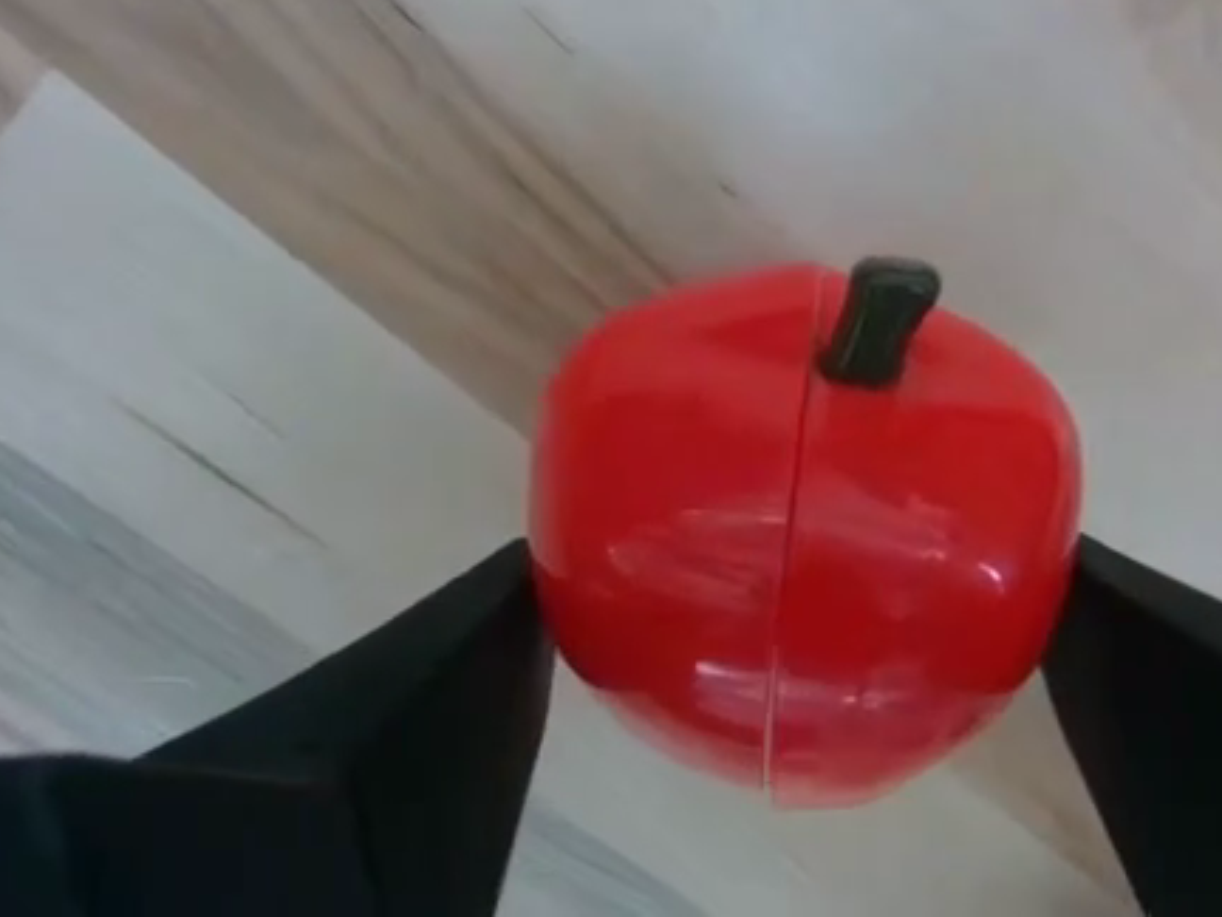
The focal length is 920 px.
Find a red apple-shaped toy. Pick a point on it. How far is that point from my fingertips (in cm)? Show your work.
Where the fingertips would meet: pixel (790, 575), depth ≈ 11.0 cm
Red apple-shaped toy: pixel (801, 527), depth ≈ 7.9 cm
Ahead = object depth − fingertip depth = 7.9 − 11.0 = -3.1 cm
Right of the fingertips ≈ -0.2 cm
Down from the fingertips ≈ -0.9 cm
Straight-line distance = √(ahead² + right² + down²) = √((-3.1)² + (-0.2)² + (-0.9)²) = 3.2 cm
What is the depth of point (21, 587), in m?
0.121
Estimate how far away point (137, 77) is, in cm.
10.6
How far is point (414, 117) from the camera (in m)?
0.110
